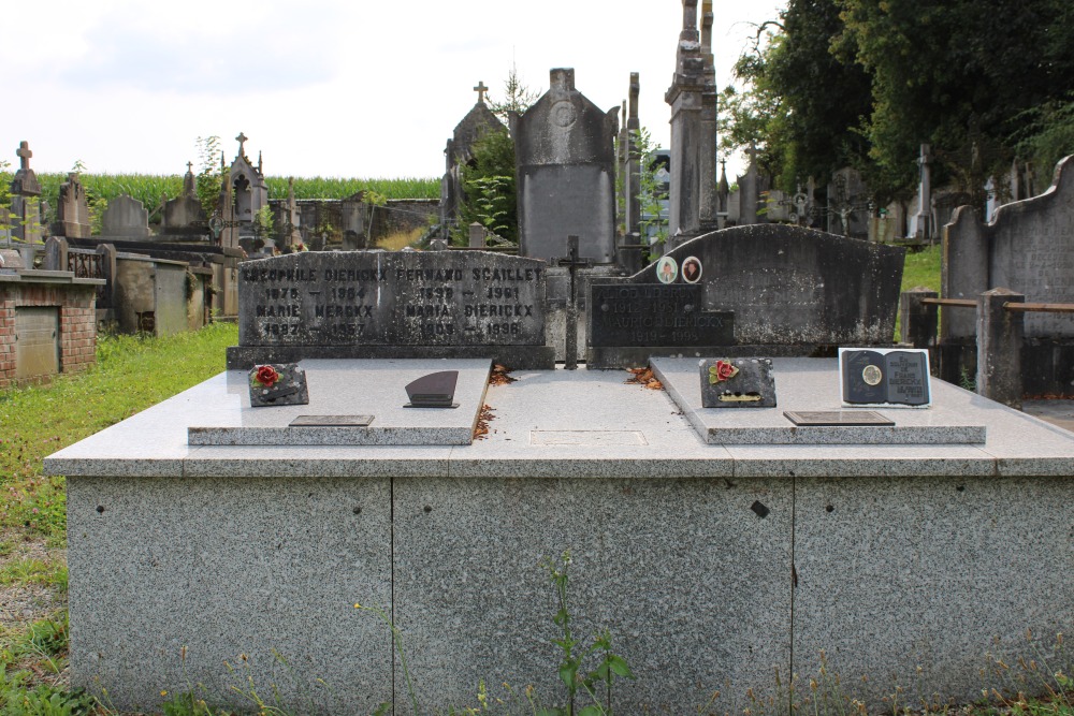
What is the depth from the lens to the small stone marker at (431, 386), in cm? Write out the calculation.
Edge pixels: (404, 387), (455, 387)
Physical size parallel to the image plane ≈ 23.8 cm
Size in the image = 455 - 404 = 51 px
Focal length ≈ 850 px
Depth = focal length · physical size / size in the image = 850 · 23.8 / 51 = 396.7 cm
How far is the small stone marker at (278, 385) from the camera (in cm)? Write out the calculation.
Edge pixels: (249, 385), (307, 385)
Physical size parallel to the image plane ≈ 28.1 cm
Size in the image = 307 - 249 = 58 px
Depth = focal length · physical size / size in the image = 850 · 28.1 / 58 = 411.8 cm
